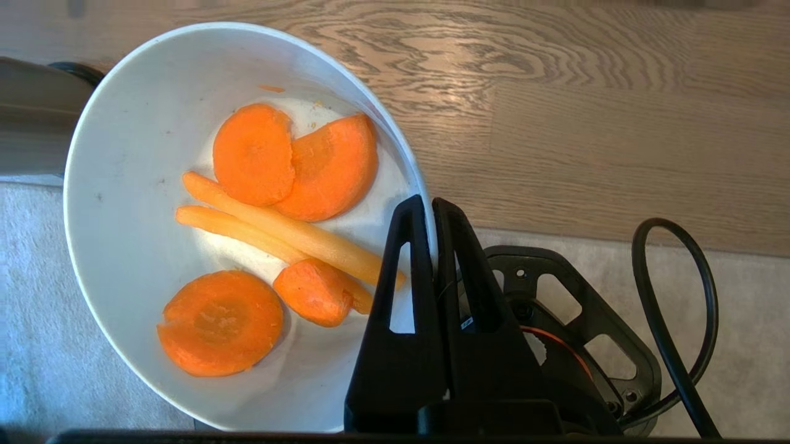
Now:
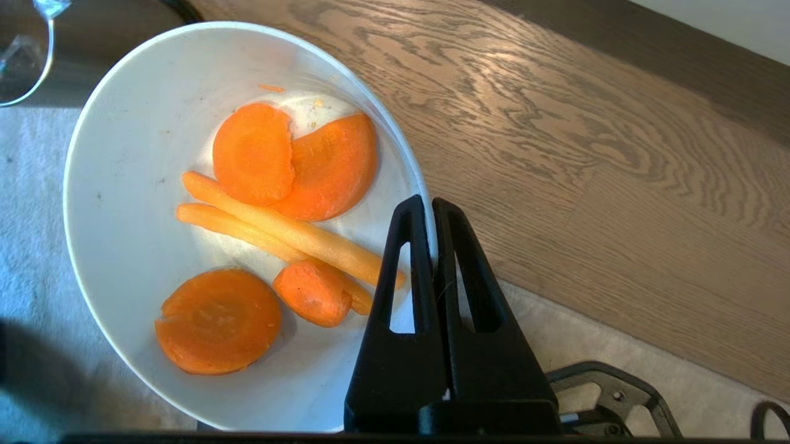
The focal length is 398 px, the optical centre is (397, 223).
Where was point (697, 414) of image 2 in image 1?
[699, 299]
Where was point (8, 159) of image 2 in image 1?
out of view
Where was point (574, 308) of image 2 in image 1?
[531, 230]
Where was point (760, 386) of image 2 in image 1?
[747, 248]
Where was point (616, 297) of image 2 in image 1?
[567, 205]
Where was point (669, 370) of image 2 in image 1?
[651, 262]
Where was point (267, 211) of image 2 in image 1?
moved
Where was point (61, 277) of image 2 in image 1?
[45, 365]
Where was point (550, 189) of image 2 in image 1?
[461, 121]
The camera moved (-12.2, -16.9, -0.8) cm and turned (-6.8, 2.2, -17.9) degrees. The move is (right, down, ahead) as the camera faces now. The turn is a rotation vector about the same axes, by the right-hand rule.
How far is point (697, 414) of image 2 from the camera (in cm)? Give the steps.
Match in image 1: (699, 299)
Lens distortion: small
Without the rotation = (699, 299) rotated by (6.8, -2.2, 17.9) degrees = (639, 332)
Disparity in y = 332 − 414 = -82 px
Pixels from centre = 332 − 223 = 109 px
Depth = (focal length × move down − pixels from centre × move ahead) / disparity = (398 × (-16.9) − 109 × (-0.8)) / (-82) = (-6726.2 − (-87.2)) / (-82) = -6639 / (-82) = 81.0 cm
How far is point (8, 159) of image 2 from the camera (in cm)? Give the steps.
Match in image 1: out of view, so can't triangulate
Depth ≈ 82.3 cm
